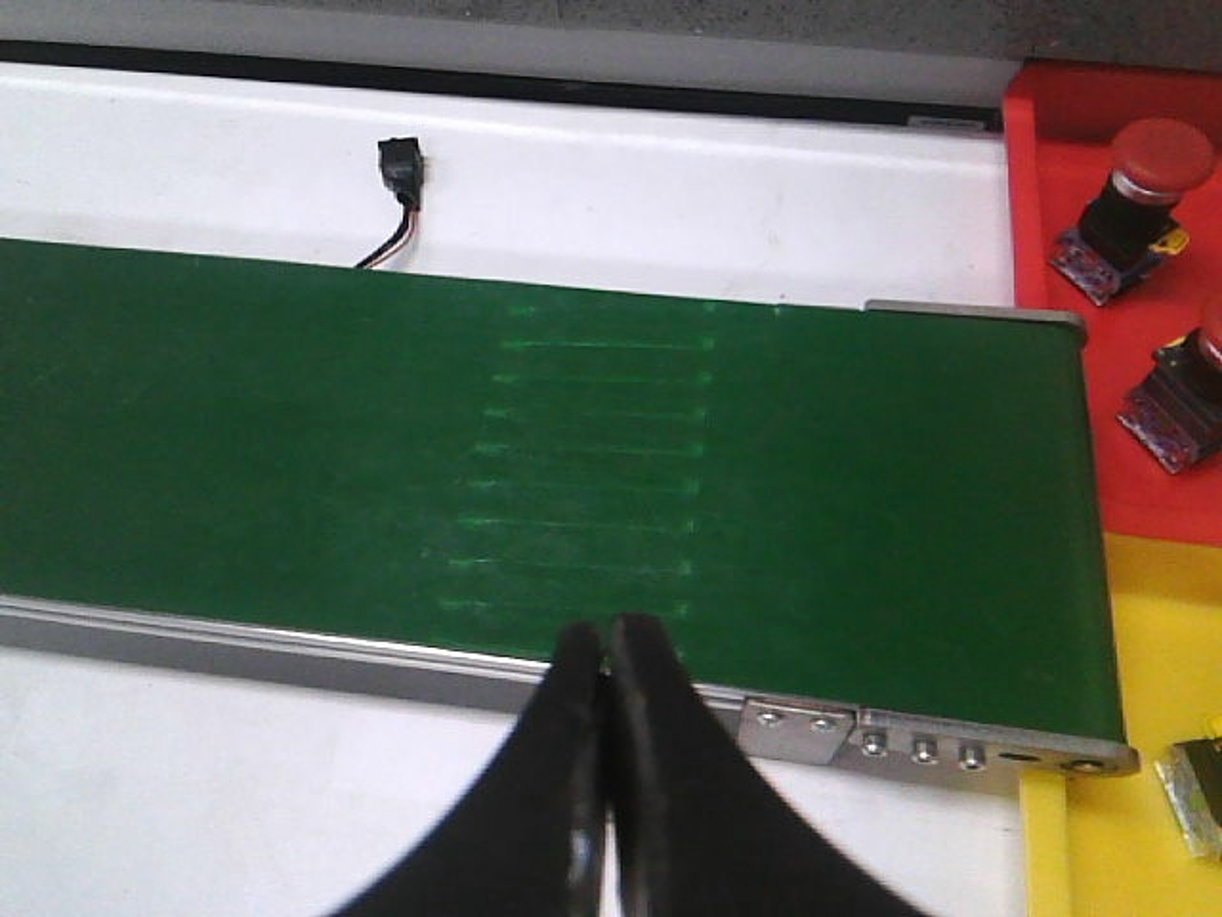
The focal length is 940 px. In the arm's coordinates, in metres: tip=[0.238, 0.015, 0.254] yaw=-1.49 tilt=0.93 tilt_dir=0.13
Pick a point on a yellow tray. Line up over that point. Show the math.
Yellow tray: at (1125, 841)
Where the gripper would land: (673, 888)
Error right in the image ≈ 0.150 m
Error up in the image ≈ 0.020 m
Image right, in the arm's axes = (cos(yaw), sin(yaw)) = (cos(-1.49), sin(-1.49)) = (0.081, -0.997)
Image up, in the arm's axes = (-sin(yaw), cos(yaw)) = (0.997, 0.081)
Move = error right × image right + error up × image up = 0.150 × (0.081, -0.997) + 0.020 × (0.997, 0.081) = (0.032, -0.148) m
New position = tip + move = (0.238, 0.015) + (0.032, -0.148) = (0.270, -0.133) m
Length of the move = √(0.032² + (-0.148)²) = 0.151 m
Lined up before the move (within 0.02 m)? 0.151 ≥ 0.02, so no
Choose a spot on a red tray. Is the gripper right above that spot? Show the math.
Red tray: at (1039, 174)
Where the gripper would land: (673, 888)
Error right in the image ≈ 0.191 m
Error up in the image ≈ 0.320 m
Image right, in the arm's axes = (cos(yaw), sin(yaw)) = (cos(-1.49), sin(-1.49)) = (0.081, -0.997)
Image up, in the arm's axes = (-sin(yaw), cos(yaw)) = (0.997, 0.081)
Move = error right × image right + error up × image up = 0.191 × (0.081, -0.997) + 0.320 × (0.997, 0.081) = (0.335, -0.165) m
New position = tip + move = (0.238, 0.015) + (0.335, -0.165) = (0.573, -0.150) m
Length of the move = √(0.335² + (-0.165)²) = 0.373 m
Lined up (within 0.02 m)? 0.373 ≥ 0.02, so no
